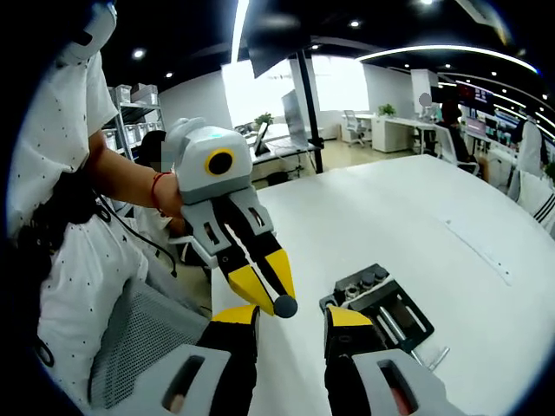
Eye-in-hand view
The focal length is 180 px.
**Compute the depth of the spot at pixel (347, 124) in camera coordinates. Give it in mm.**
3734 millimetres

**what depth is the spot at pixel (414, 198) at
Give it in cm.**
47.5 centimetres

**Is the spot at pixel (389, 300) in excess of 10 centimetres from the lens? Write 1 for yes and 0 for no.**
1

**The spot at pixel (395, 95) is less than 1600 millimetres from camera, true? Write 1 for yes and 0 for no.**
0

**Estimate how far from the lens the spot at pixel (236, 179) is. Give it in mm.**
180 millimetres

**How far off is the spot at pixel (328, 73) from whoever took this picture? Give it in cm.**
345.7 centimetres

